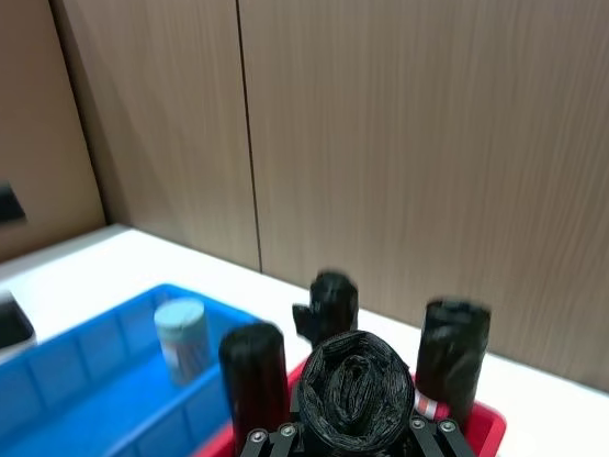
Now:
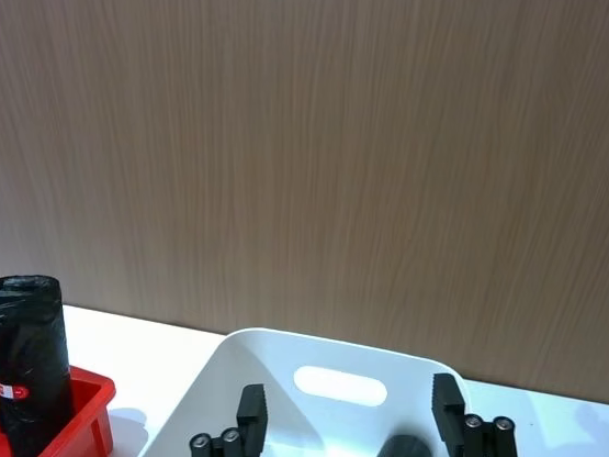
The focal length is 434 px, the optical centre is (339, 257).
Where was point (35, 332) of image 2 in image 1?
[473, 357]
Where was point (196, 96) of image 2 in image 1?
[599, 122]
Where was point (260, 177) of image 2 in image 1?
out of view
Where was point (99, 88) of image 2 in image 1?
[483, 116]
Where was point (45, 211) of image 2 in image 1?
[391, 230]
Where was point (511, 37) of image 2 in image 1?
out of view
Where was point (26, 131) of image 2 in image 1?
[396, 156]
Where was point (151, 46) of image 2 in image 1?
[558, 72]
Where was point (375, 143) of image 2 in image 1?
out of view
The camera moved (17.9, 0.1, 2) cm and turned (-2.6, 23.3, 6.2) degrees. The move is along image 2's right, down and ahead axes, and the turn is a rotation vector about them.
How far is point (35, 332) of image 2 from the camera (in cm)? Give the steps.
Same point in image 1: (473, 357)
Lens distortion: small
Without the rotation = (473, 357) rotated by (2.6, -23.3, -6.2) degrees = (301, 328)
Shift in x = 301 − 35 = 266 px
Pixels from centre = 301 − 339 = -38 px
Depth = (focal length × move right − pixels from centre × move ahead) ÷ shift = (434 × 17.9 − (-38) × 2) ÷ 266 = (7768.6 − (-76)) ÷ 266 = 7844.6 ÷ 266 = 29.5 cm
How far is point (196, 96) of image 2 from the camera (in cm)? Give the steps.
Same point in image 1: (599, 122)
Lens distortion: small
Without the rotation = (599, 122) rotated by (2.6, -23.3, -6.2) degrees = (385, 104)
Shift in x = 385 − 196 = 189 px
Pixels from centre = 385 − 339 = 46 px
Depth = (focal length × move right − pixels from centre × move ahead) ÷ shift = (434 × 17.9 − 46 × 2) ÷ 189 = (7768.6 − 92) ÷ 189 = 7676.6 ÷ 189 = 40.6 cm
